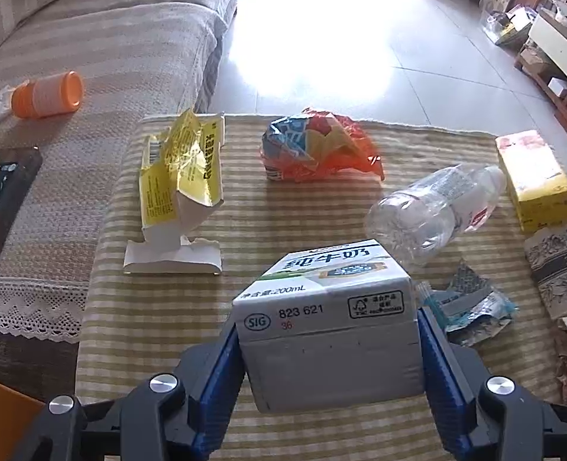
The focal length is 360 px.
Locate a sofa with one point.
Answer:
(38,22)

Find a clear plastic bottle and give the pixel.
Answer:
(437,203)

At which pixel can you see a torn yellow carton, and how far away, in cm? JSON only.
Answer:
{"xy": [182, 176], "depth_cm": 25.5}

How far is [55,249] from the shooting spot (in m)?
0.33

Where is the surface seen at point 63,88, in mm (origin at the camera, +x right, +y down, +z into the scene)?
(-318, -194, 418)

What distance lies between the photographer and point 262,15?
5.223ft

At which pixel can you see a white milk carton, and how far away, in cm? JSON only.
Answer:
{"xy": [327, 318], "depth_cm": 9.2}

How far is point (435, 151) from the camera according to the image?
0.37 m

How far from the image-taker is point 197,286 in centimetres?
25.8

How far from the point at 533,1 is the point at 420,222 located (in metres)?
2.60

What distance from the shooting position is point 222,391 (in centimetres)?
8.5

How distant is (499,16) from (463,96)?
3.712ft

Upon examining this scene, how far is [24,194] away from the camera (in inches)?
14.33

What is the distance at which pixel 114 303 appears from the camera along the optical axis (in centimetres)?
24.4

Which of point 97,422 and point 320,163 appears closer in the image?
point 97,422

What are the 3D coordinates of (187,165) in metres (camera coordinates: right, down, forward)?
(-0.074, -0.049, 0.269)

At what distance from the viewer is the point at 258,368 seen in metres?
0.10

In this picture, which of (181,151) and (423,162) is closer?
(181,151)

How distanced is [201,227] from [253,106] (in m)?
0.93

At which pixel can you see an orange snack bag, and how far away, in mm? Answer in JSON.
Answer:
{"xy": [318, 147], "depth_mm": 280}

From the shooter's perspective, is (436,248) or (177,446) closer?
(177,446)

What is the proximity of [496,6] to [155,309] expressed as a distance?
10.020 ft

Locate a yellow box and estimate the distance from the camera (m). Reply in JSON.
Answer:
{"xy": [534, 179], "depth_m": 0.272}
